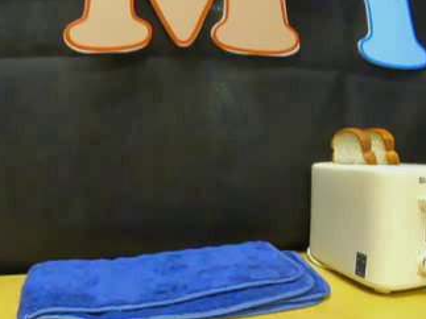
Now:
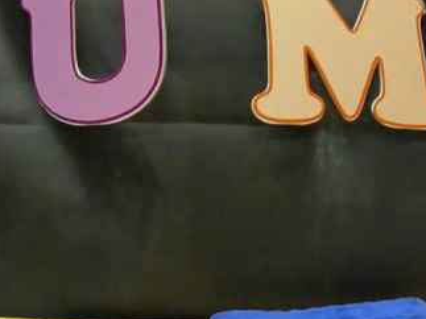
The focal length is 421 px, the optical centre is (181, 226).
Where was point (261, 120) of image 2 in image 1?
[75, 49]
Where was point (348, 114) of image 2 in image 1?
[181, 39]
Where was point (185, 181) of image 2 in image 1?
out of view
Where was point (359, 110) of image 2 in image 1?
[195, 34]
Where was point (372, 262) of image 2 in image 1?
[213, 204]
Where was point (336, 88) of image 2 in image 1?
[168, 12]
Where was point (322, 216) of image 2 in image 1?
[150, 154]
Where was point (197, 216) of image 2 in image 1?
[11, 161]
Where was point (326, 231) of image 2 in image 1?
[156, 170]
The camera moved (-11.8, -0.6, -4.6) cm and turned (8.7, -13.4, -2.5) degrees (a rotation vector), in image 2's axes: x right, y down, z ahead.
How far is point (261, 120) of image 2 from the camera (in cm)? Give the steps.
In image 1: (75, 49)
Lens distortion: too large to triangulate
Depth ≈ 59.3 cm
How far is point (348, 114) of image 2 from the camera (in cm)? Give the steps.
In image 1: (181, 39)
Lens distortion: too large to triangulate
Depth ≈ 59.0 cm
